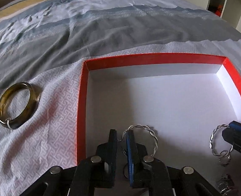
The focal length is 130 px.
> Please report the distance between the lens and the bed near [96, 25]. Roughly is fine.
Approx. 26 cm
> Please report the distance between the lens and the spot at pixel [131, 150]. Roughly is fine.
Approx. 8 cm
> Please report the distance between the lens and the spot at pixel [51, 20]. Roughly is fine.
Approx. 33 cm
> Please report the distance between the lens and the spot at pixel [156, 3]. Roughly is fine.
Approx. 41 cm
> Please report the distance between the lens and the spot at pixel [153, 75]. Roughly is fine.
Approx. 16 cm
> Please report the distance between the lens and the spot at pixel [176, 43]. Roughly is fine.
Approx. 21 cm
